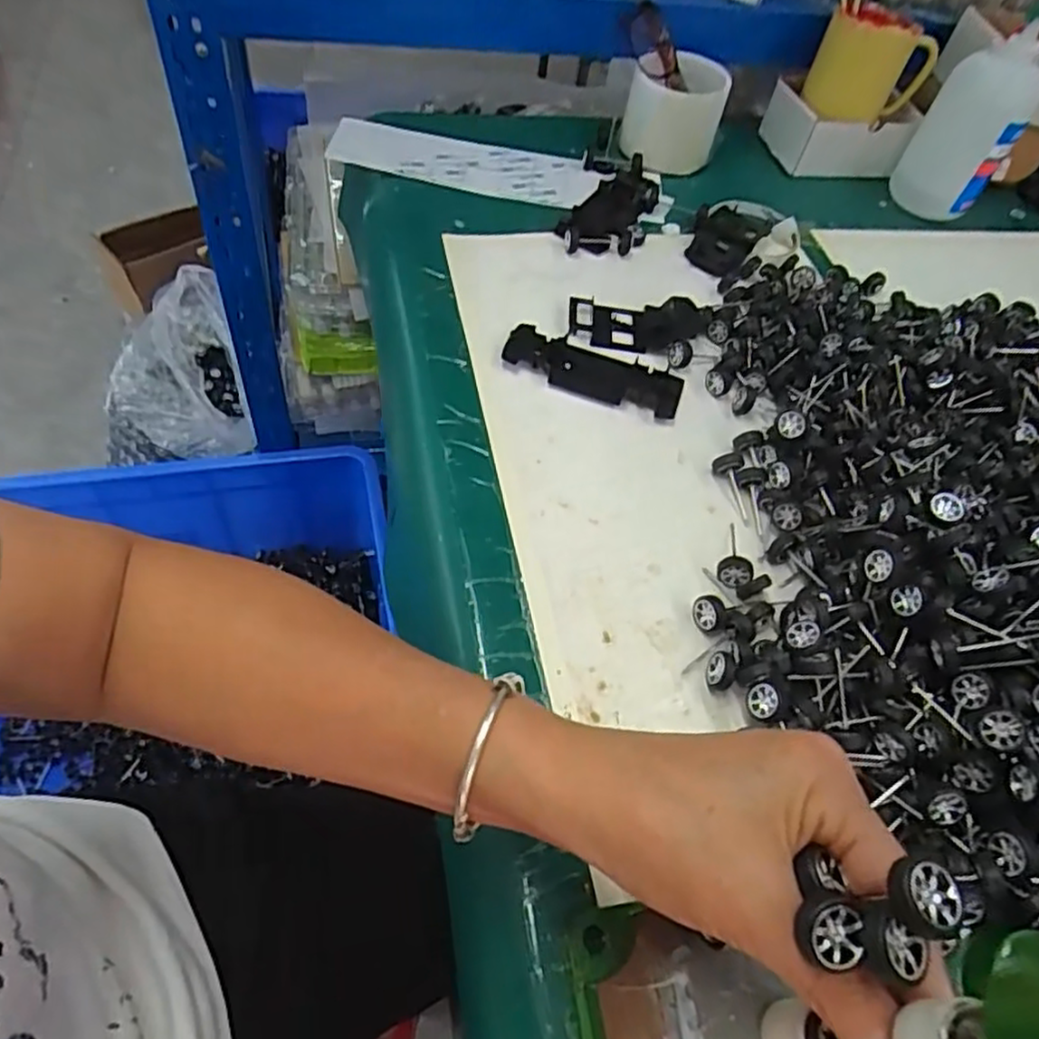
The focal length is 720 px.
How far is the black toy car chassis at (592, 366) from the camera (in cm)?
50.2
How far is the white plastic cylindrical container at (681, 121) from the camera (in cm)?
66.6
